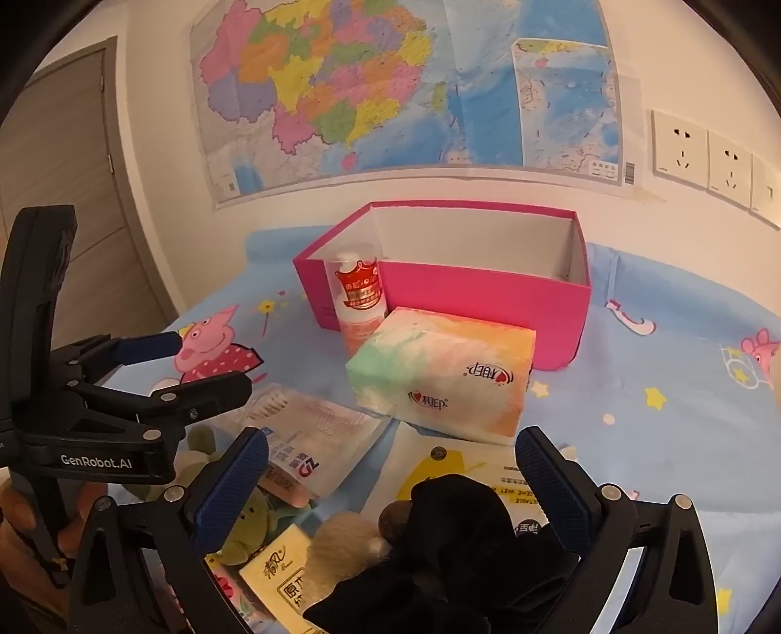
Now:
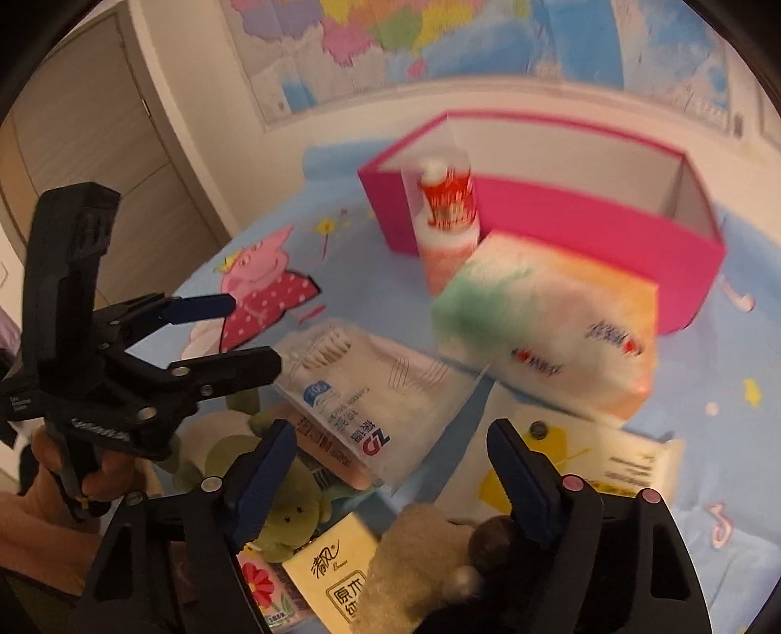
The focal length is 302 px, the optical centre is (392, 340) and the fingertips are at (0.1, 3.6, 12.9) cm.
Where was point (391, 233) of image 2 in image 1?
[319, 312]
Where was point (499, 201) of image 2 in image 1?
[402, 280]
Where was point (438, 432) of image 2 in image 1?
[356, 459]
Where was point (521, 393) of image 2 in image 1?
[422, 428]
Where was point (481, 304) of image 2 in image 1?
[383, 361]
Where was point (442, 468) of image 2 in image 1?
[363, 489]
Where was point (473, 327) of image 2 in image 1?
[378, 380]
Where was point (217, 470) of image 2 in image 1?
[181, 482]
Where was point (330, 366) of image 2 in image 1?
[271, 417]
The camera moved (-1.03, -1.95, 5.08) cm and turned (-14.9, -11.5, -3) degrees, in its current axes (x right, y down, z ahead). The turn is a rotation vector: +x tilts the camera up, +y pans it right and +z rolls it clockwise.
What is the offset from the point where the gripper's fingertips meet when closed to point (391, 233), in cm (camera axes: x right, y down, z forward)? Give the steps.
Same point in image 1: (319, 312)
Lens distortion: small
Without the rotation = (319, 312) rotated by (14.9, 11.5, 3) degrees = (383, 228)
Disparity in x = 383 - 391 = -8 px, too small to triangulate
Depth ≈ 26.2 cm
Right of the camera ≈ -0.1 cm
Down from the camera ≈ -9.7 cm
From the fingertips = (right, down, depth) - fingertips = (-0.1, -9.7, 26.2) - (0.1, 3.6, 12.9) = (-0.2, -13.3, 13.3) cm
Between the fingers? no
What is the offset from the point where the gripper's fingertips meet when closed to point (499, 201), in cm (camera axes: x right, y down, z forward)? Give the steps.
Same point in image 1: (402, 280)
Lens distortion: too large to triangulate
Depth ≈ 16.8 cm
Right of the camera ≈ 6.8 cm
Down from the camera ≈ -8.9 cm
From the fingertips = (right, down, depth) - fingertips = (6.8, -8.9, 16.8) - (0.1, 3.6, 12.9) = (6.7, -12.5, 3.9) cm
Between the fingers? no
